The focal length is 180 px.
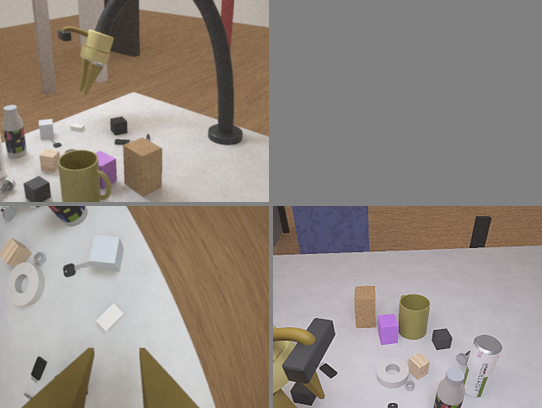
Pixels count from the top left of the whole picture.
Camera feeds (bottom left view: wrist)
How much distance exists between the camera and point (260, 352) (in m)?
0.809

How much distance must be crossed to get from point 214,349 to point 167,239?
622mm

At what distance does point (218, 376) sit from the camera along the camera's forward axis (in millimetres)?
823

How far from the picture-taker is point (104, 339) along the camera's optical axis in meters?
0.247

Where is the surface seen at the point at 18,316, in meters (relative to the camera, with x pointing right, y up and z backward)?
(-0.204, -0.015, -0.259)

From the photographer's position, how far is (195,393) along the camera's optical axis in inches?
9.21

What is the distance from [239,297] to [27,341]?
95.5 centimetres

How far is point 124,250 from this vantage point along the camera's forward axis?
0.251m

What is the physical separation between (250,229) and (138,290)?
1.029 m

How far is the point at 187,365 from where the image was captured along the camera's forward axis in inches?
9.33

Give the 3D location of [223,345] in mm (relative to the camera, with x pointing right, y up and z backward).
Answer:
(468, -199, -829)

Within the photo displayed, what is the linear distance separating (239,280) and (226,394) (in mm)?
642

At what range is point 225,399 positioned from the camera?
812 mm

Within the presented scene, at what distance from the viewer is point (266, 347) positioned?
2.649ft

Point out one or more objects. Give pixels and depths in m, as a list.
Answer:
- nut (38, 256): 0.256 m
- plug (38, 369): 0.243 m
- key (73, 268): 0.251 m
- block (110, 317): 0.234 m
